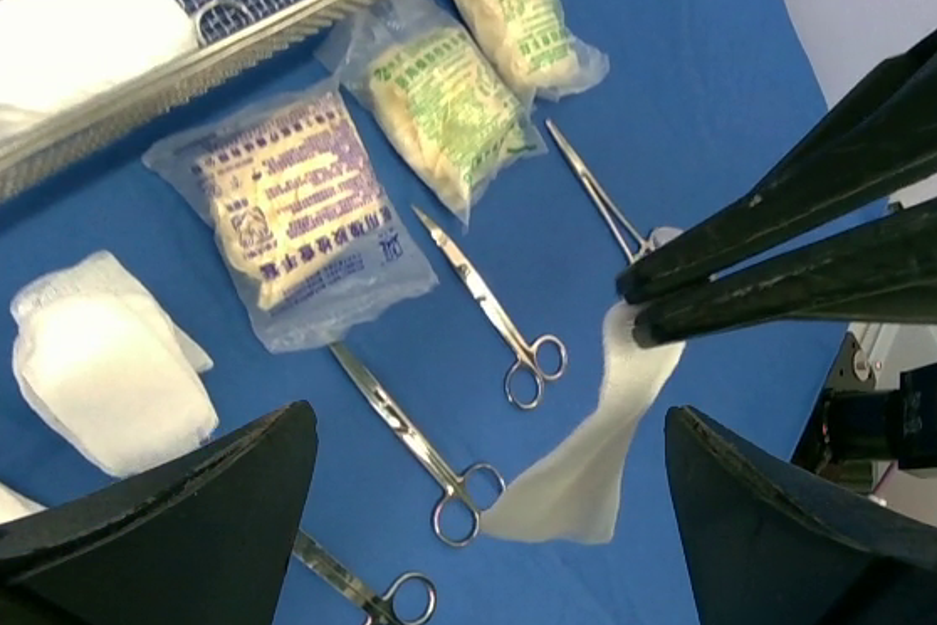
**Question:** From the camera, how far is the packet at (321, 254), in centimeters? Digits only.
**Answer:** 30.1

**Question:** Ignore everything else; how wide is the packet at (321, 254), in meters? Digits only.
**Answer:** 0.079

